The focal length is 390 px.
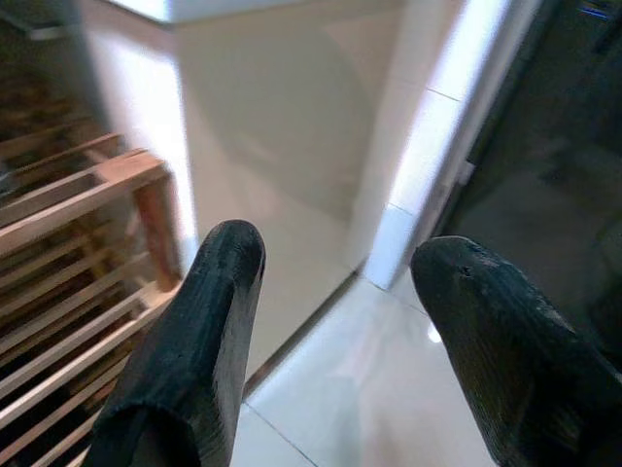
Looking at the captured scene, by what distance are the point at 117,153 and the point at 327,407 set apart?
2.247 feet

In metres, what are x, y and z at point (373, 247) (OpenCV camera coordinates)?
(0.148, 0.044, 0.935)

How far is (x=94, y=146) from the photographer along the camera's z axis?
351 millimetres

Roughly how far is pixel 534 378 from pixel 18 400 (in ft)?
1.576

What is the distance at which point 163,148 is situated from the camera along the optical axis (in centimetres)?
32.1

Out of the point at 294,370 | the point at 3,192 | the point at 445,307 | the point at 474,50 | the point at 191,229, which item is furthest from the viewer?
the point at 294,370

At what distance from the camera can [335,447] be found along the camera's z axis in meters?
0.798

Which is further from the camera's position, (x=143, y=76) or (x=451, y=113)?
(x=451, y=113)

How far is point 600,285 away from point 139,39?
1.078 meters

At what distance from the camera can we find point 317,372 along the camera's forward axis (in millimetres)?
875

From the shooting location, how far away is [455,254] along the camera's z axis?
0.083m

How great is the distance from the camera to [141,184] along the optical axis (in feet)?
1.067

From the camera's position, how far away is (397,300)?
3.258 ft

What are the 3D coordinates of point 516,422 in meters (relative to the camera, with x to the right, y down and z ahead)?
(0.034, 0.032, 0.064)

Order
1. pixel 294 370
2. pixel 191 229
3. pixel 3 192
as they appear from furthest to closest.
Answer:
pixel 294 370, pixel 191 229, pixel 3 192

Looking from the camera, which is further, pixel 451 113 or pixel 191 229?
pixel 451 113

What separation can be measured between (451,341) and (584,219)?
3.343 feet

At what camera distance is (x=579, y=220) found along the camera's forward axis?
91.2 centimetres

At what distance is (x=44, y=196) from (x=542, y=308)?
1.128 feet

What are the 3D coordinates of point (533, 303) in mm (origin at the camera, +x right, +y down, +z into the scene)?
(38, 13, 67)

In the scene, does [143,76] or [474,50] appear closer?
[143,76]

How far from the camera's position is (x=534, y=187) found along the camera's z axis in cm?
92.6

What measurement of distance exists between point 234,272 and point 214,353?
0.018 m
